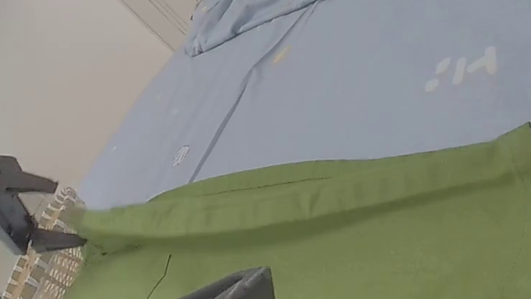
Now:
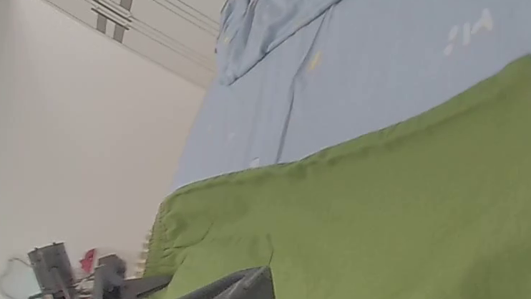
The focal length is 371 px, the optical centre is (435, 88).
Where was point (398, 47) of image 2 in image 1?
[374, 65]
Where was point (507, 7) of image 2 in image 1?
[520, 50]
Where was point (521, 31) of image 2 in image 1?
out of view
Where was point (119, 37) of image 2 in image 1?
out of view
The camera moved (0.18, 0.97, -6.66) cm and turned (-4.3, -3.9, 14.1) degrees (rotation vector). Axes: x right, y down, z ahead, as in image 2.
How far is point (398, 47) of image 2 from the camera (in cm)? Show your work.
Match in image 1: (374, 65)
Lens distortion: small
With the camera's turn undone = (374, 65) rotated by (4.3, 3.9, -14.1) degrees = (392, 50)
Parallax in x = 392 - 398 = -6 px, too small to triangulate
Depth by eye ≈ 37.6 cm
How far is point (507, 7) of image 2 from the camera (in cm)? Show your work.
Match in image 1: (520, 50)
Lens distortion: small
With the camera's turn undone = (520, 50) rotated by (4.3, 3.9, -14.1) degrees = (532, -2)
Parallax in x = 532 - 507 = 25 px
Pixels from centre = 532 - 435 = 97 px
Depth = (focal length × move right - pixels from centre × move ahead) / parallax = (371 × 0.18 - 97 × (-6.66)) / 25 = (66.78 - (-646.02)) / 25 = 712.8 / 25 = 28.5 cm
